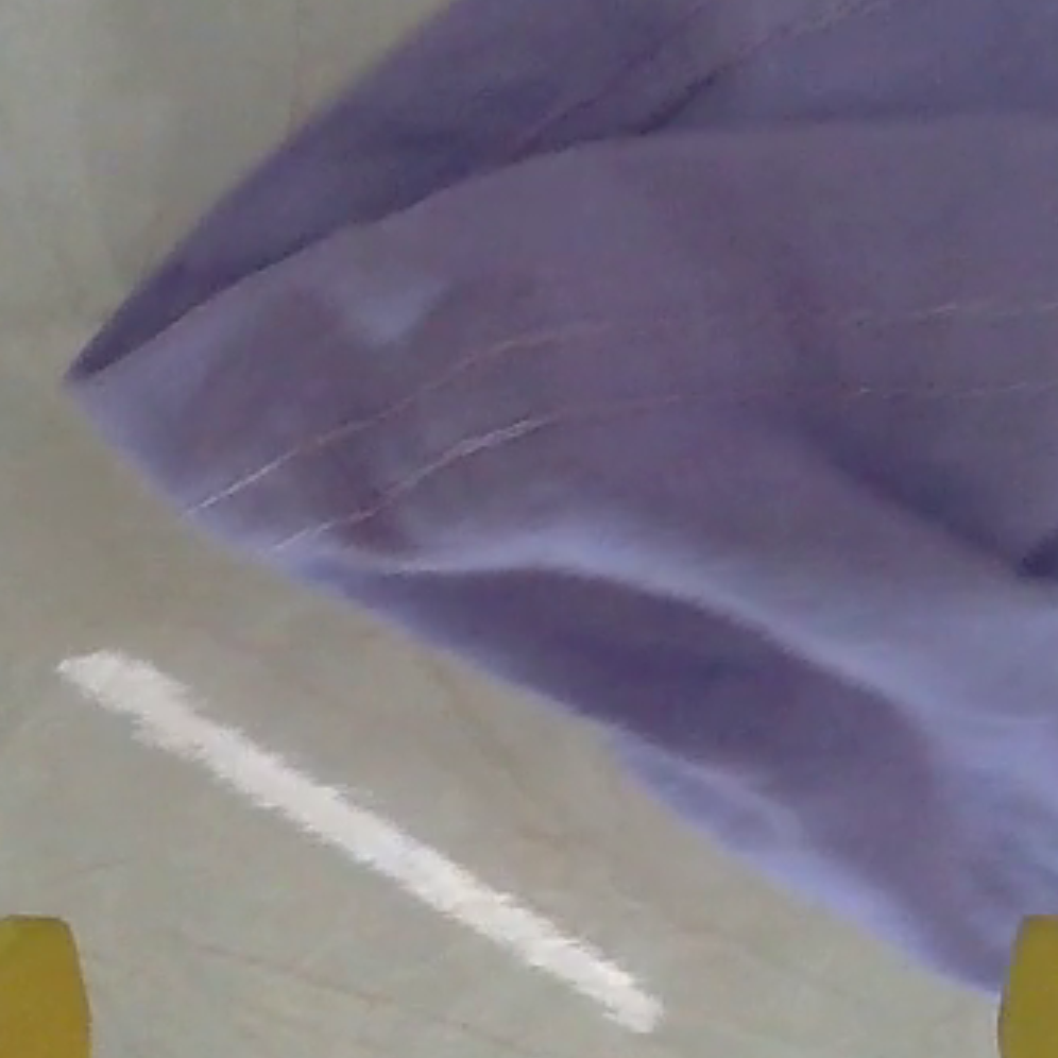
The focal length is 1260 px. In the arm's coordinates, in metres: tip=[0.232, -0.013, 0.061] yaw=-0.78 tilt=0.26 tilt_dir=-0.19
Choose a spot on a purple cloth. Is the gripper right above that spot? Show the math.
Purple cloth: at (922, 323)
Going straight down, the gripper lands at: (450, 710)
Offset right in the picture: about 0.043 m
Offset up in the picture: about 0.042 m
Picture right, in the arm's axes = (cos(yaw), sin(yaw)) = (cos(-0.78), sin(-0.78)) = (0.711, -0.703)
Picture up, in the arm's axes = (-sin(yaw), cos(yaw)) = (0.703, 0.711)
Move = offset right * picture right + offset up * picture up = 0.043 * (0.711, -0.703) + 0.042 * (0.703, 0.711) = (0.060, 0.000) m
Goal = tip + move = (0.232, -0.013) + (0.060, 0.000) = (0.292, -0.013) m
Distance to move = sqrt(0.060^2 + 0.000^2) = 0.060 m
Lined up (within 0.02 m)? 0.060 >= 0.02, so no
